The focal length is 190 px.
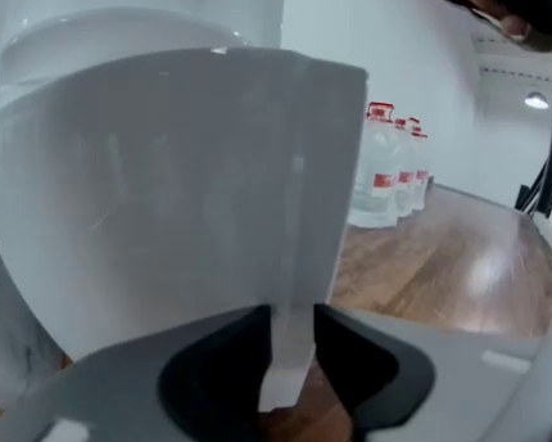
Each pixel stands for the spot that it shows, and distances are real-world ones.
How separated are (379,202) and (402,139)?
31.1cm

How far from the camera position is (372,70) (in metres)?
0.803

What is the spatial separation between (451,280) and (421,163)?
0.770m

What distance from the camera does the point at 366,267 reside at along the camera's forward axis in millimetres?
540

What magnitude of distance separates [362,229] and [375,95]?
753 millimetres

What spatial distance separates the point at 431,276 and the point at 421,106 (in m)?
1.489

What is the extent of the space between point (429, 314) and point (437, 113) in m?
2.029

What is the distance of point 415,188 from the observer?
0.978m

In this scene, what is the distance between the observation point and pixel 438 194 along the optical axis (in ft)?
4.846

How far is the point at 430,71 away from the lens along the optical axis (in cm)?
113.7

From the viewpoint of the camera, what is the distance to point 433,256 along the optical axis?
58.6 cm

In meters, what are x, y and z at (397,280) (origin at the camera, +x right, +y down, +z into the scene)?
(0.342, 0.172, 0.483)

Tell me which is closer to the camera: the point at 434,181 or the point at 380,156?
the point at 380,156

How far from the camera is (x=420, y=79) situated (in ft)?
3.526

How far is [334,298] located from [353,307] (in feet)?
0.160

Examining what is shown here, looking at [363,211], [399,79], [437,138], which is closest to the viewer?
[363,211]

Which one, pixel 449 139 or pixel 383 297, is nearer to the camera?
pixel 383 297

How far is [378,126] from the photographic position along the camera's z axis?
2.263 ft

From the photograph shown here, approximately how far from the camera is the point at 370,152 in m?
0.701

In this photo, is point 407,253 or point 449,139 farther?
point 449,139

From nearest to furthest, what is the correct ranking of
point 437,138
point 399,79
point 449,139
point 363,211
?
1. point 363,211
2. point 399,79
3. point 437,138
4. point 449,139

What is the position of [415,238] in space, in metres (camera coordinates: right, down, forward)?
(0.584, 0.078, 0.707)

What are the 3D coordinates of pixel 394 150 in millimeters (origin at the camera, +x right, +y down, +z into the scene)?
(479, -279, 675)
